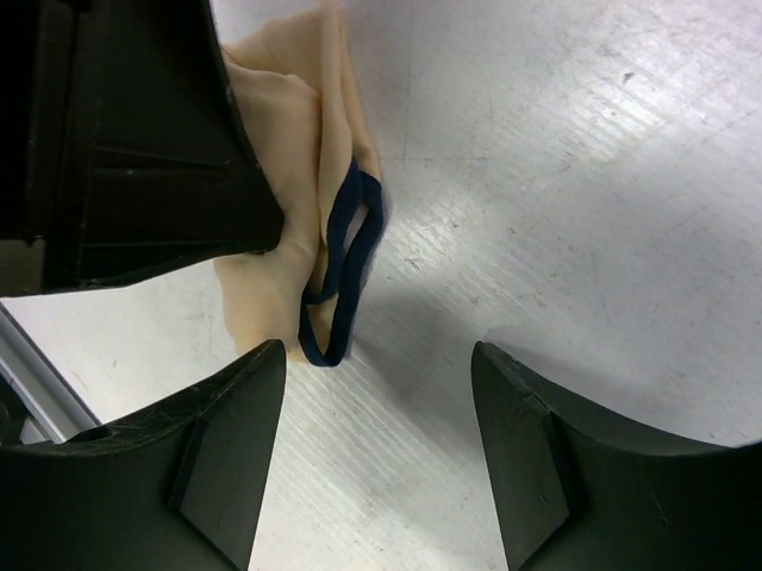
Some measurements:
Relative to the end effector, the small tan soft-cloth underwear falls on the left.
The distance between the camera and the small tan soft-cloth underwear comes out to 16.3 centimeters.
